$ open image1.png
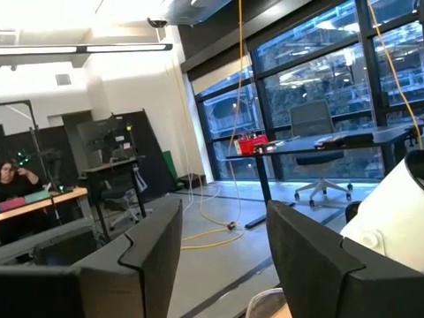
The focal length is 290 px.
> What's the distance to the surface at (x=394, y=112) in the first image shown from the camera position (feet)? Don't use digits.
eleven feet
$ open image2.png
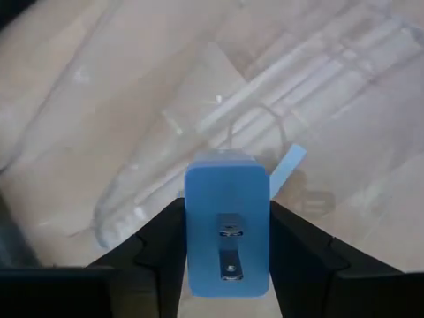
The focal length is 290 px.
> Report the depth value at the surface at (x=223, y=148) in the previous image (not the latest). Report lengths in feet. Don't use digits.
seventeen feet
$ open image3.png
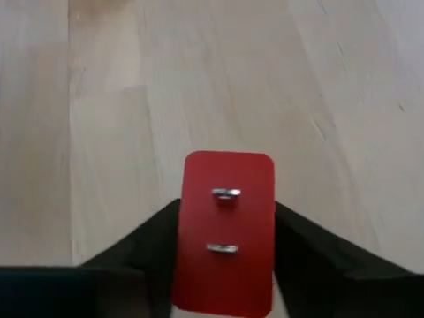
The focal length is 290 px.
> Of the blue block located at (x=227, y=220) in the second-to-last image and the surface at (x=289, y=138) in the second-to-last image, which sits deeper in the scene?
the surface at (x=289, y=138) in the second-to-last image
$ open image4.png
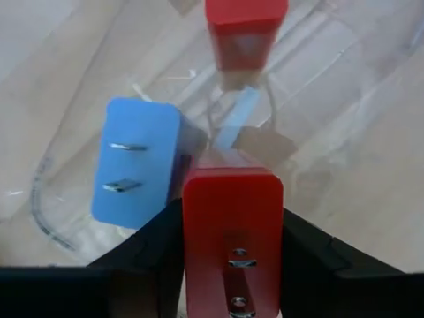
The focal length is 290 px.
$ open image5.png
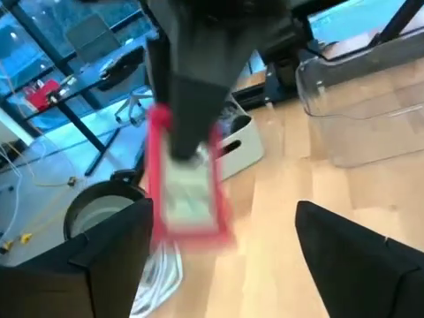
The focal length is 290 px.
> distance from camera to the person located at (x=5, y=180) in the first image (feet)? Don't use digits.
eight feet
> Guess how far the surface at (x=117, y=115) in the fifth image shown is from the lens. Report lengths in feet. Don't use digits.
twelve feet
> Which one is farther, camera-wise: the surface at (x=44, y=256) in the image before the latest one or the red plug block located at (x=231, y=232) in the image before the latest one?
the surface at (x=44, y=256) in the image before the latest one
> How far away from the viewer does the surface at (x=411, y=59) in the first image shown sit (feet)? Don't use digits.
ten feet
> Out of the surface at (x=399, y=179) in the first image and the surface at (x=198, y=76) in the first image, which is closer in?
the surface at (x=399, y=179) in the first image
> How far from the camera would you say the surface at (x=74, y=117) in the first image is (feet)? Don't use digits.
fifteen feet
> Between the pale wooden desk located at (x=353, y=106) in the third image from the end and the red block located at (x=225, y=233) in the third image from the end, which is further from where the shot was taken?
the pale wooden desk
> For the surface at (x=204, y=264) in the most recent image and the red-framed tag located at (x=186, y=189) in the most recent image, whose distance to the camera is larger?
the surface at (x=204, y=264) in the most recent image
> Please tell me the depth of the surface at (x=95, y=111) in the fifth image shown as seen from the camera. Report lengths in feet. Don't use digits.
fourteen feet
